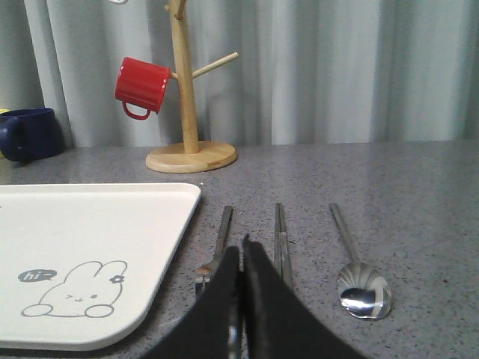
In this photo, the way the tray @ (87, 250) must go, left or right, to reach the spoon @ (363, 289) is right.
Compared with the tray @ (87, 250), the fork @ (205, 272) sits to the right in the photo.
